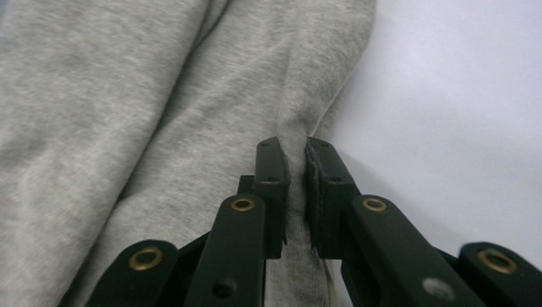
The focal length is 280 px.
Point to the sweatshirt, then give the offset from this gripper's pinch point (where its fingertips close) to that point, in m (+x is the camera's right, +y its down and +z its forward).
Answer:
(129, 96), offset (-0.073, -0.034, 0.013)

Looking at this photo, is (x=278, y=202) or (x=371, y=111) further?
(x=371, y=111)

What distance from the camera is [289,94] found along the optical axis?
0.108m

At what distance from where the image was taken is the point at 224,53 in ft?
0.453

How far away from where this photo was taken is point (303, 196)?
98mm

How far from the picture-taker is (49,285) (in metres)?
0.101

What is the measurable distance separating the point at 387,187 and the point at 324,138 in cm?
3.2

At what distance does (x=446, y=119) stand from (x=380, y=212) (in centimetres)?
7.5

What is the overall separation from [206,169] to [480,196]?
10.8 centimetres

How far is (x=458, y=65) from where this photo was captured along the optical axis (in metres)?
0.126

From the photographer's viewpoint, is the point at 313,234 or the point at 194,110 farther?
the point at 194,110

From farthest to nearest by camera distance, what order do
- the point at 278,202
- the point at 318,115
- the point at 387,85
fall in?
the point at 387,85 > the point at 318,115 > the point at 278,202

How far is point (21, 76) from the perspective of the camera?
133mm

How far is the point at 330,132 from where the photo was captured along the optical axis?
11.0 centimetres

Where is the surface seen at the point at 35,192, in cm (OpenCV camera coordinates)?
(-10.1, 1.6, 11.8)

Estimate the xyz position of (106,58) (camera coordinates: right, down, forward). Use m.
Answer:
(-0.081, -0.048, 0.136)

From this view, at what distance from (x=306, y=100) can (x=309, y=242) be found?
0.050 m

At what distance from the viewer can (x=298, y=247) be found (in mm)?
93
